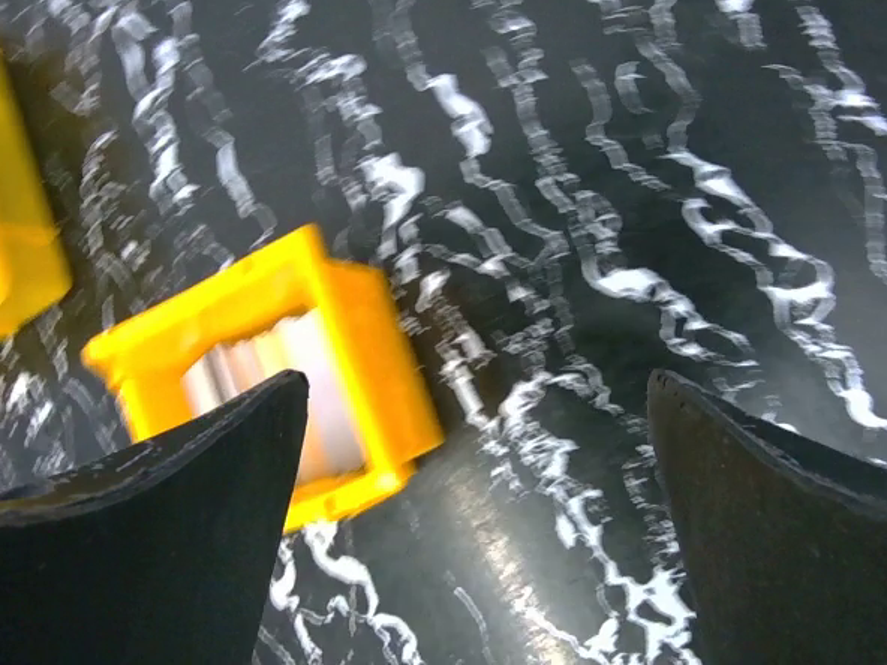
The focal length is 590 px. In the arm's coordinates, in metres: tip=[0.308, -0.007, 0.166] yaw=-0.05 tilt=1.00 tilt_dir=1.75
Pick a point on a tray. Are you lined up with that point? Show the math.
Tray: at (360, 366)
Spot straight below the gripper: (583, 375)
Error right in the image ≈ -0.079 m
Error up in the image ≈ 0.006 m
Image right, in the arm's axes = (cos(yaw), sin(yaw)) = (cos(-0.05), sin(-0.05)) = (0.999, -0.050)
Image up, in the arm's axes = (-sin(yaw), cos(yaw)) = (0.050, 0.999)
Move = error right * image right + error up * image up = -0.079 * (0.999, -0.050) + 0.006 * (0.050, 0.999) = (-0.079, 0.010) m
Goal = tip + move = (0.308, -0.007) + (-0.079, 0.010) = (0.229, 0.003) m
Distance to move = sqrt((-0.079)^2 + 0.010^2) = 0.080 m
Lined up (within 0.02 m)? 0.080 >= 0.02, so no
